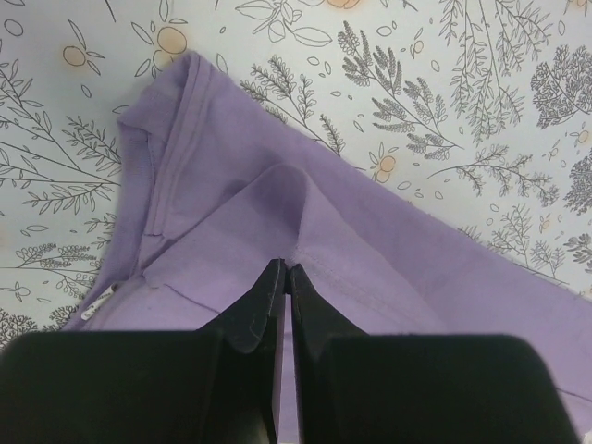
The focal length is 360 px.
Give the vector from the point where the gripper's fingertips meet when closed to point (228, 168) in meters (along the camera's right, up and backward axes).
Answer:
(-0.031, 0.048, -0.042)

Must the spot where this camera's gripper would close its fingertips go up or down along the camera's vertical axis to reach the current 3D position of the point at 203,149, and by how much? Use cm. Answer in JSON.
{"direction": "up", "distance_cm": 5.6}

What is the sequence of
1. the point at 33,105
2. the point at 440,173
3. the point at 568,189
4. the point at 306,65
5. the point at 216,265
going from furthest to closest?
1. the point at 568,189
2. the point at 440,173
3. the point at 216,265
4. the point at 306,65
5. the point at 33,105

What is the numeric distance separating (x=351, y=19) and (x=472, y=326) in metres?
0.267

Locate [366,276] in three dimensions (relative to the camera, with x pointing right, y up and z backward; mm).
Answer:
(52, -34, -242)

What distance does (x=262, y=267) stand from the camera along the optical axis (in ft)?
0.718

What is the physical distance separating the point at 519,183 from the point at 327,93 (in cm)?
17.1

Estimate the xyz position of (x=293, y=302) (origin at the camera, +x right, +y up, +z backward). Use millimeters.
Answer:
(1, -21, -98)

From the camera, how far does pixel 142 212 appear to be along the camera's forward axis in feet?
0.618

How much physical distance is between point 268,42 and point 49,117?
0.354 ft

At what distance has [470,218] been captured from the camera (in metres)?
0.267

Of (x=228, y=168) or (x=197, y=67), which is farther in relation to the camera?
(x=228, y=168)

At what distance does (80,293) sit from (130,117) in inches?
4.21

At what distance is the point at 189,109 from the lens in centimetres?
16.7

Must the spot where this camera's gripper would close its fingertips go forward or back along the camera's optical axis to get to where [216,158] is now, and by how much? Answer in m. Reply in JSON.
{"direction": "forward", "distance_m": 0.037}

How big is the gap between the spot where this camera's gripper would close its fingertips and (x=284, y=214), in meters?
0.065

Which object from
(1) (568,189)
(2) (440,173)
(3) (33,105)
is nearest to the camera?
(3) (33,105)

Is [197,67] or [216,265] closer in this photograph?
[197,67]

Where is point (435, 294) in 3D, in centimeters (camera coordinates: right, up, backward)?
(11.5, -5.4, -28.4)

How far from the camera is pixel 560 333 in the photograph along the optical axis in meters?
0.367

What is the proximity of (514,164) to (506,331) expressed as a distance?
16.7 centimetres

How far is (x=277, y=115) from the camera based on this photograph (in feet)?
0.634

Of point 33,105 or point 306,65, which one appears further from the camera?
point 306,65

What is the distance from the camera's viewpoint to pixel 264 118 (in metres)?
0.186

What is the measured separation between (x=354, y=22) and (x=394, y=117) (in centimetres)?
5.7

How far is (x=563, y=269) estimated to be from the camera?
0.330m

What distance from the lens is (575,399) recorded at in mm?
439
